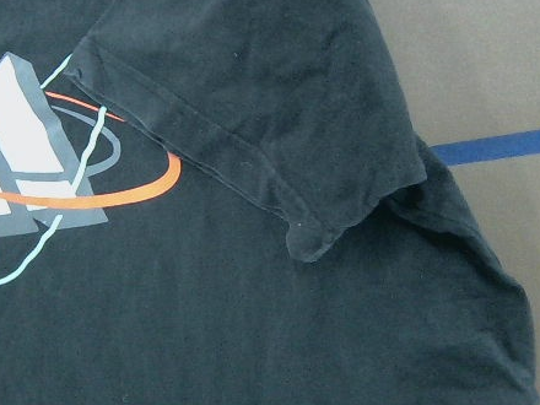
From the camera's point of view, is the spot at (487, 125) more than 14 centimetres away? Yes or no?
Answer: Yes
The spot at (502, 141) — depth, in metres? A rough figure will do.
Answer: 0.24 metres
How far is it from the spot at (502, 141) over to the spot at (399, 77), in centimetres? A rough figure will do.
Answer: 5 centimetres
